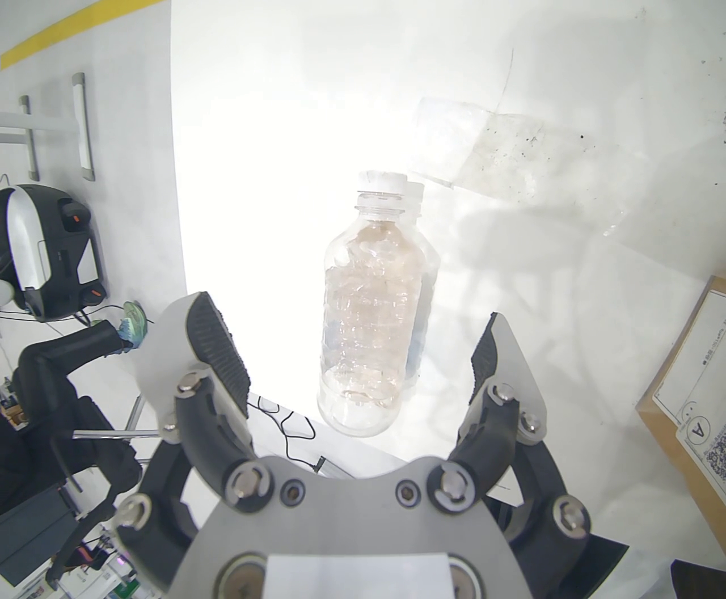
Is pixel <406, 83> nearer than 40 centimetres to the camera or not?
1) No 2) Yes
2
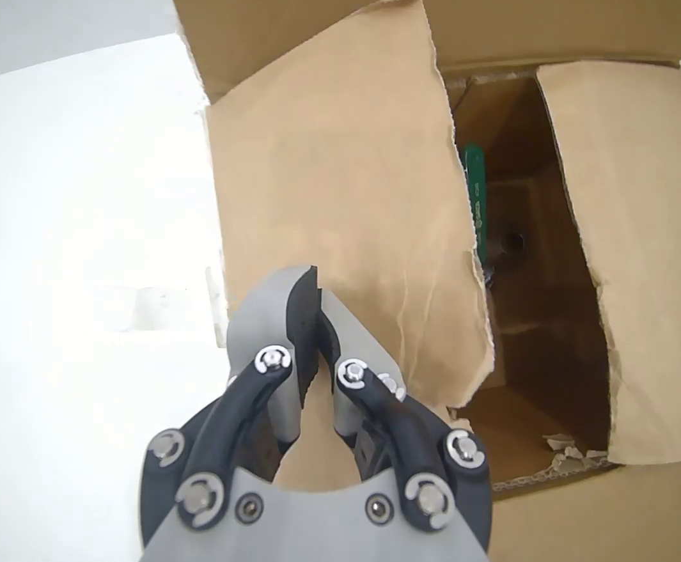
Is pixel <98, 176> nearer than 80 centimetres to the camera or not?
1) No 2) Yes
2
